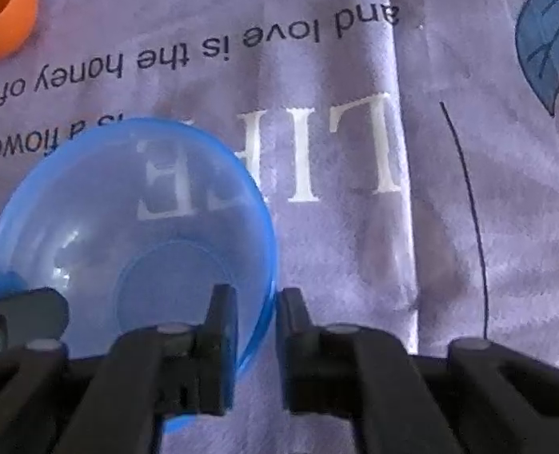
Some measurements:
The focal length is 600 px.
Operator: Tell me the distance between the camera and the surface at [381, 94]. Report lengths in centimeters.
Robot: 21.6 cm.
Operator: How far does the camera sit from the surface at [277, 232], in centimeters?
Robot: 20.9 cm.
Operator: How much distance separates the camera from the surface at [165, 174], in centimeters?
Robot: 17.7 cm.
Operator: Depth-wise, the surface at [287, 82] or the surface at [113, 309]: which comes first?
Robot: The surface at [113, 309].
Operator: Range to the surface at [341, 206], in centimeters?
Robot: 20.7 cm.
Operator: distance between the surface at [381, 94] and the surface at [432, 54], in centimeters?
Robot: 2.7 cm.
Operator: Estimate the camera's range to the surface at [432, 54]. Report lengths in centimeters.
Robot: 21.6 cm.
